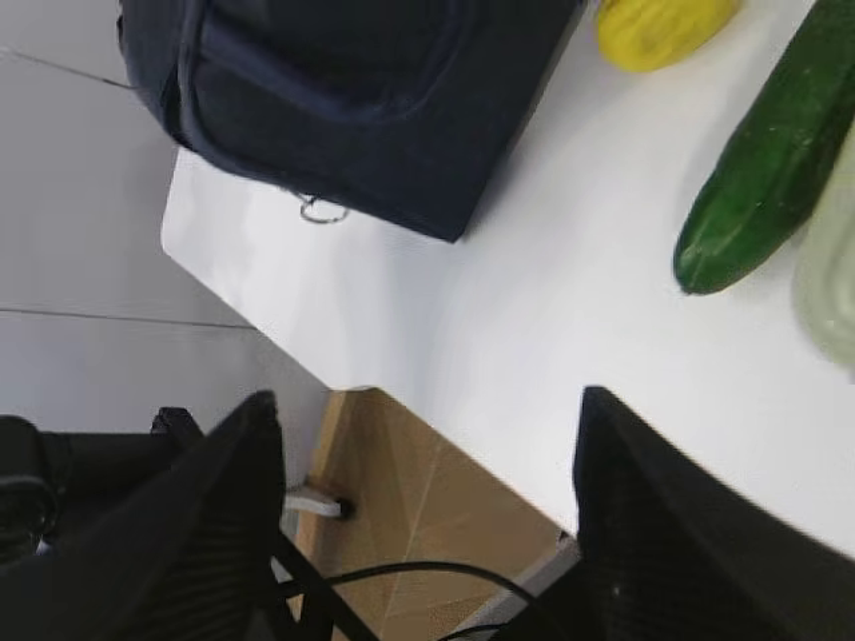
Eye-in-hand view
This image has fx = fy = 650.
Operator: Which horizontal direction does the handle at (x=227, y=43) take toward the cucumber at (x=767, y=180) in this image, right or left?
Robot: Right
Operator: Which direction on screen, down or up, brings the handle at (x=227, y=43) to the cucumber at (x=767, y=180)?
Robot: Down
Operator: Would the fingertips stop short of the handle at (x=227, y=43) with the gripper advancing 11cm? Yes or no?
Robot: Yes
Operator: Would the gripper's fingertips pass the cucumber at (x=767, y=180) on a forward move of 20cm? Yes or no?
Robot: Yes
